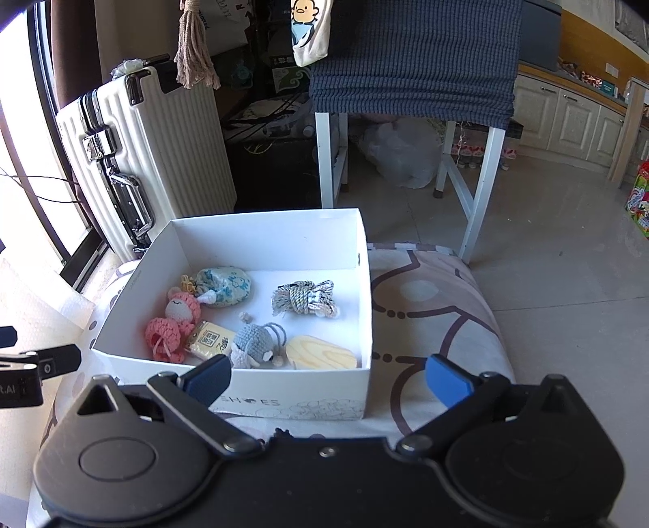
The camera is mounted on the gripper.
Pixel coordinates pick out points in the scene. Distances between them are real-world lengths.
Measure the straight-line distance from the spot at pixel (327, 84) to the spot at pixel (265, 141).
394 millimetres
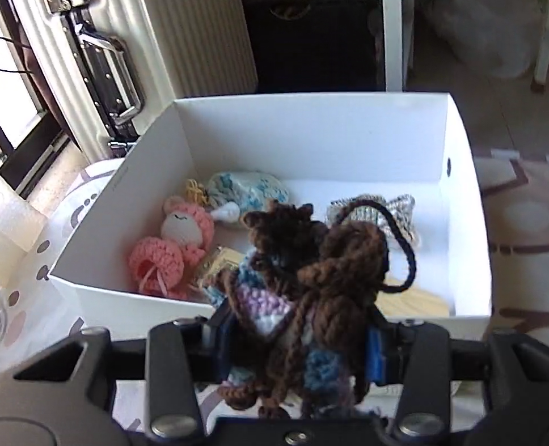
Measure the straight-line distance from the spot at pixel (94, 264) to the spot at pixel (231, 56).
477 millimetres
